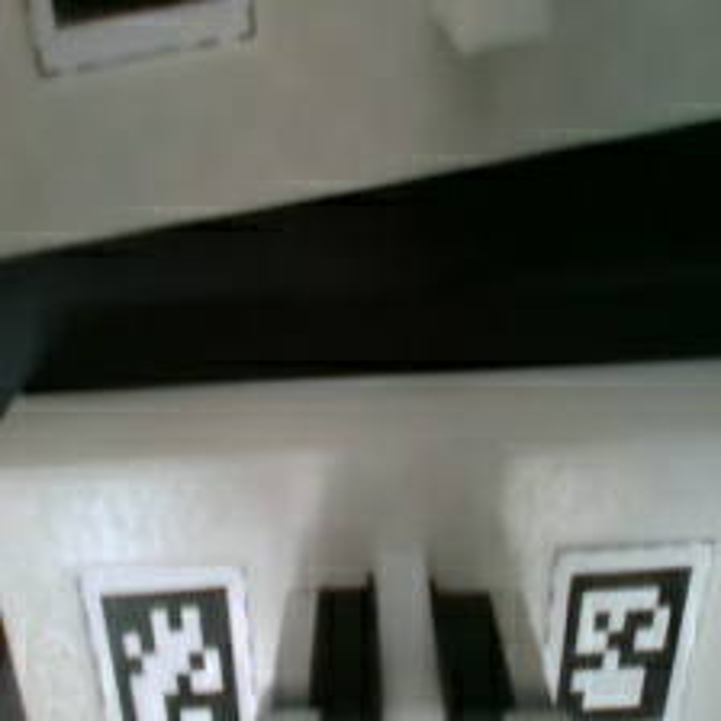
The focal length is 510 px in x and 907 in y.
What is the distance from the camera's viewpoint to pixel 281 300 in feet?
0.269

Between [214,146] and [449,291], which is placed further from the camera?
[449,291]

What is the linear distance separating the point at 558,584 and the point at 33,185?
0.247 ft

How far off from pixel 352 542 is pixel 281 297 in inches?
1.02

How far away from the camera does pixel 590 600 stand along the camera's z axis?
0.240 feet

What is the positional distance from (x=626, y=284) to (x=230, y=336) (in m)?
0.065

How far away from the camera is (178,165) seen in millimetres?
63

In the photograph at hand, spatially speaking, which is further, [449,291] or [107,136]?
[449,291]

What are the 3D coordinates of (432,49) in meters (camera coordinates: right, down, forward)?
(0.008, -0.020, 0.060)

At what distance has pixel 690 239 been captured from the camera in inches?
3.22

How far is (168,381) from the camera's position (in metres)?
0.084

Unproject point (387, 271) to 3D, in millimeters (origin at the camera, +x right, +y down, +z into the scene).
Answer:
(4, -7, 81)

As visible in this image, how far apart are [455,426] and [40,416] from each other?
62 millimetres

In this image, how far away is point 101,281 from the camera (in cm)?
8.0

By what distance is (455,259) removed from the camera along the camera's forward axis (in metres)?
0.081

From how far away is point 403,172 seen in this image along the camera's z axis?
6.4 cm

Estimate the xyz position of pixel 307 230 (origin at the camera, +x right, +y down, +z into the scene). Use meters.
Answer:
(-0.009, -0.011, 0.079)

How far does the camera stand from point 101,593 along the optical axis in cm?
7.2
